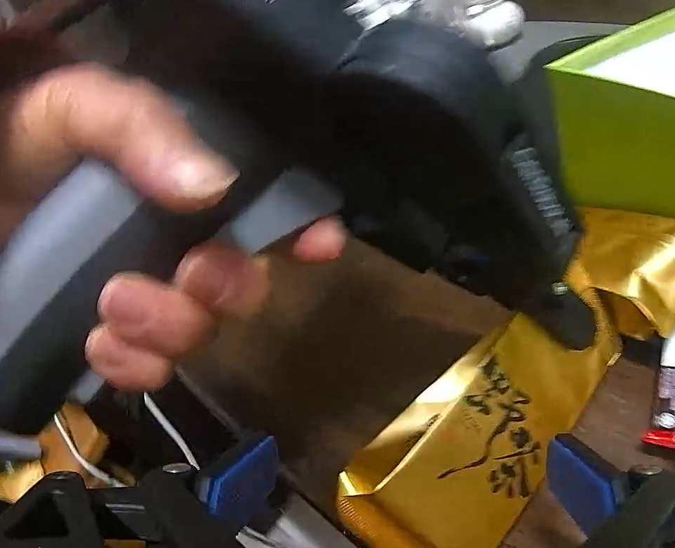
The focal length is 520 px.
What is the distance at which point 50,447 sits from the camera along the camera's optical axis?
2.395 ft

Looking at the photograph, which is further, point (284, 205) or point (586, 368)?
point (586, 368)

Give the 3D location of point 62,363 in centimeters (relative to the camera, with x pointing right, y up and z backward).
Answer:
(-6.9, -2.1, -11.7)

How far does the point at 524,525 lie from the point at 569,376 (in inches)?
2.34

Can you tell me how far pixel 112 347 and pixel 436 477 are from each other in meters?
0.10

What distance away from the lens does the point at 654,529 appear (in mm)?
61

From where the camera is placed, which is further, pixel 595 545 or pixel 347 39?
pixel 347 39

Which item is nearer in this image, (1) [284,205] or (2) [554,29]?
(1) [284,205]

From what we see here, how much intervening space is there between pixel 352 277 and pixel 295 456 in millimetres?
119

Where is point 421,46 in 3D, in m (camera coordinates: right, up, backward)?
(0.015, 0.043, -0.092)

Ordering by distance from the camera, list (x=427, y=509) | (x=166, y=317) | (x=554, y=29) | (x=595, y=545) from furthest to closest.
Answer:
(x=554, y=29) → (x=427, y=509) → (x=166, y=317) → (x=595, y=545)

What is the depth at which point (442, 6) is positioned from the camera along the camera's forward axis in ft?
1.57

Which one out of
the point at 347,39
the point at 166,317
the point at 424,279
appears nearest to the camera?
the point at 347,39

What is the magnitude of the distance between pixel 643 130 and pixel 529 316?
0.340ft

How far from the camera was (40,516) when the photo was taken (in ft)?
0.24

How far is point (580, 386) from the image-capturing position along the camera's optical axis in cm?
18.7

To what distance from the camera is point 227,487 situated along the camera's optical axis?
0.09m

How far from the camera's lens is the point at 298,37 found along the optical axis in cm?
9.5

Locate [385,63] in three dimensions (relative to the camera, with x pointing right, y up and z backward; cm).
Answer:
(0.8, 3.9, -9.2)

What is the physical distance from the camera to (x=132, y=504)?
0.08 meters

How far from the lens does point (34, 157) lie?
0.12 meters

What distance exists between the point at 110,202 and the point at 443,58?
3.14 inches

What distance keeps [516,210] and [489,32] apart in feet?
1.46
